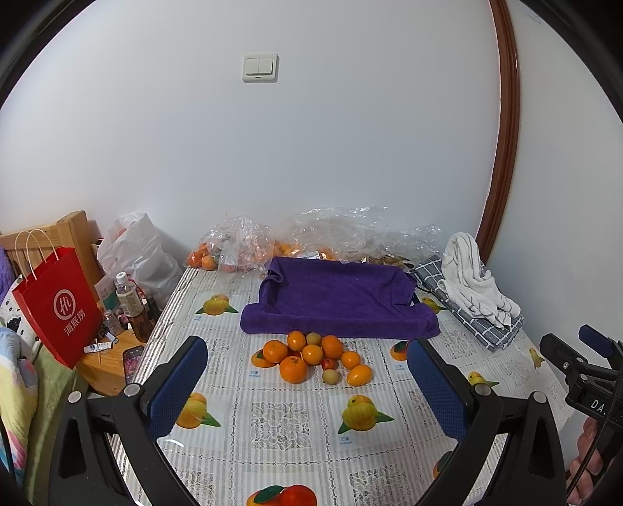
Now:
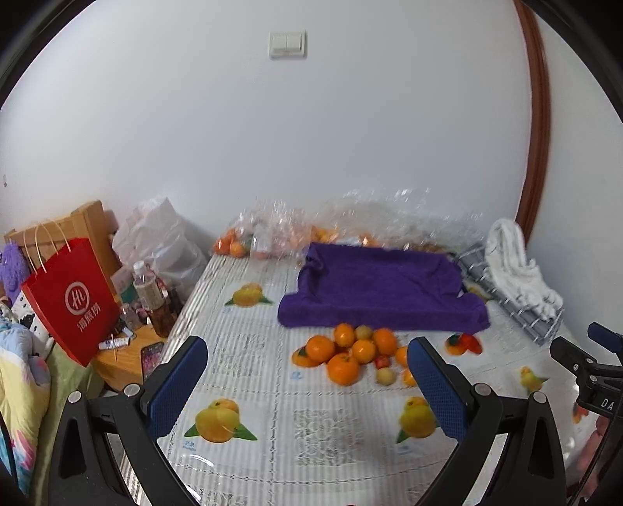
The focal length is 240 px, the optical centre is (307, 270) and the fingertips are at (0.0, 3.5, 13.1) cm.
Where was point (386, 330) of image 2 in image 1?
[333, 337]
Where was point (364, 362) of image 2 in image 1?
[312, 364]
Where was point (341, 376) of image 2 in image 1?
[291, 375]
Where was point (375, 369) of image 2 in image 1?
[322, 370]
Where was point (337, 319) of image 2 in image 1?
[291, 327]
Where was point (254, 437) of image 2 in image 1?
[218, 424]
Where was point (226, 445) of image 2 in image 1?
[195, 430]
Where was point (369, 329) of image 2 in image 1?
[318, 335]
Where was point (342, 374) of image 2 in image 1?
[292, 373]
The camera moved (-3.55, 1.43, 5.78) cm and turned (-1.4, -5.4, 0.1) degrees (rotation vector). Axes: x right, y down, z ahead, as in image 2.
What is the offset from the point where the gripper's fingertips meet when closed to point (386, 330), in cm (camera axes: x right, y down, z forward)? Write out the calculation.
Match in image 1: (333, 337)
Lens distortion: too large to triangulate
Estimated depth: about 32.2 cm
Right of the camera: about 11.2 cm
Down from the camera: about 8.6 cm
From the fingertips = (right, down, depth) - fingertips = (11.2, 8.6, 32.2) - (0.0, 3.5, 13.1) = (11.2, 5.1, 19.1) cm
If I closed now, would that point be between the fingertips? no
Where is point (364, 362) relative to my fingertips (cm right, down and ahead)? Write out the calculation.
Match in image 1: (312, 364)
Lens distortion: too large to triangulate
Estimated depth: about 30.7 cm
Right of the camera: about 7.8 cm
Down from the camera: about 12.7 cm
From the fingertips = (right, down, depth) - fingertips = (7.8, 12.7, 30.7) - (0.0, 3.5, 13.1) = (7.8, 9.2, 17.6) cm
If I closed now, would that point be between the fingertips? no
